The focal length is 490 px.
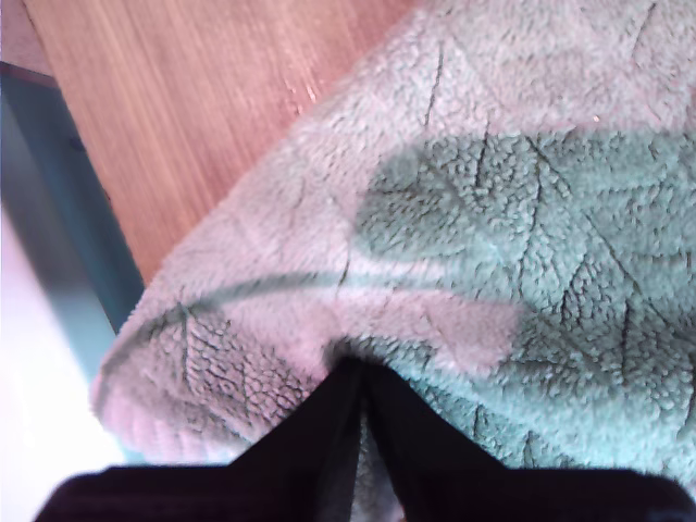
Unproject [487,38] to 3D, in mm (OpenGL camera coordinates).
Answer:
(28, 48, -106)

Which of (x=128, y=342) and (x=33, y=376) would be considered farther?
(x=33, y=376)

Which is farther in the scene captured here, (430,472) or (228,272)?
(228,272)

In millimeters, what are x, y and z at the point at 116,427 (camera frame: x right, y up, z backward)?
(-64, -44, -133)

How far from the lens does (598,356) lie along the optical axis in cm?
11.3

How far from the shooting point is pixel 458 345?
0.118 m

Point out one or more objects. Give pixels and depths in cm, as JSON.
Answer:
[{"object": "table", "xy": [163, 120], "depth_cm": 12.7}]

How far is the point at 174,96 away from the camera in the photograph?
0.125 m

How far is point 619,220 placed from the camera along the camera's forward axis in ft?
0.357

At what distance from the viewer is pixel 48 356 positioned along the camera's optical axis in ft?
0.491

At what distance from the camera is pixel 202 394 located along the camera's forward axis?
0.129m

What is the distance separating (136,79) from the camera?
126mm

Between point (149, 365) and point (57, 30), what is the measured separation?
0.090 metres

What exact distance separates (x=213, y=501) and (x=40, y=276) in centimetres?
12.4

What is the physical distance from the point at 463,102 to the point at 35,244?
0.127m

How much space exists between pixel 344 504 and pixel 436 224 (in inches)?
2.49

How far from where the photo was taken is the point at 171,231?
5.26 inches

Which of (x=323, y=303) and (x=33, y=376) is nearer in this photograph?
(x=323, y=303)
